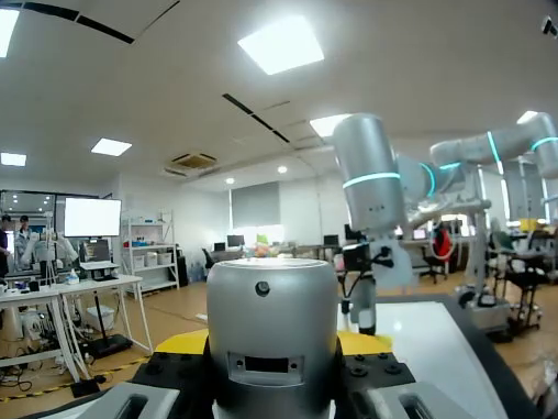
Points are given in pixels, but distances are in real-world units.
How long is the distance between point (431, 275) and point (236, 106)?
445.8 centimetres

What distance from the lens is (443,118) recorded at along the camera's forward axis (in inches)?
107.79

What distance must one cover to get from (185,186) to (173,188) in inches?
13.43

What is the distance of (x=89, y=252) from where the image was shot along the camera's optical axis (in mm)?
1616

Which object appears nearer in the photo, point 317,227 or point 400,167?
point 400,167

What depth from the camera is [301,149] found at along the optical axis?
167.97 inches

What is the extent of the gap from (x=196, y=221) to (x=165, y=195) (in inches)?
40.34

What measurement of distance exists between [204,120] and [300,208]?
3.086m

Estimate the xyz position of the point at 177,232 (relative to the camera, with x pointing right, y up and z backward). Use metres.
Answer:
(-2.367, -0.502, -5.047)

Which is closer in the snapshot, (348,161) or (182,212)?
(348,161)

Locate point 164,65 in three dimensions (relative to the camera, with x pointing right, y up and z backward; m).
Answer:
(-1.074, 1.406, -1.713)

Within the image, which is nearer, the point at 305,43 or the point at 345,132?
the point at 345,132

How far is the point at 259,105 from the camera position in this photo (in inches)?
106.73

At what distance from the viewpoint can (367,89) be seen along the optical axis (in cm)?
239.0

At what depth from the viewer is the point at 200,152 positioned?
3961 mm

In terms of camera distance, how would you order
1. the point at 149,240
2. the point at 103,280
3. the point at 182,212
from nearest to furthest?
the point at 103,280
the point at 149,240
the point at 182,212

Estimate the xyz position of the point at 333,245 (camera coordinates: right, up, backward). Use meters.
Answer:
(1.167, -0.766, -4.852)

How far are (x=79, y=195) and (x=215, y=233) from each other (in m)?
3.708

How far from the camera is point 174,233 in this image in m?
4.777

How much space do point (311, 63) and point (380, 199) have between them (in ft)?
7.248

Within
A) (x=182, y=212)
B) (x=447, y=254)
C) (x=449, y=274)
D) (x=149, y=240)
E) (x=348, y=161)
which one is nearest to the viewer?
(x=348, y=161)

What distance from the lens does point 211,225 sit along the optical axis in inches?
226.82

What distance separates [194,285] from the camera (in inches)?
194.24
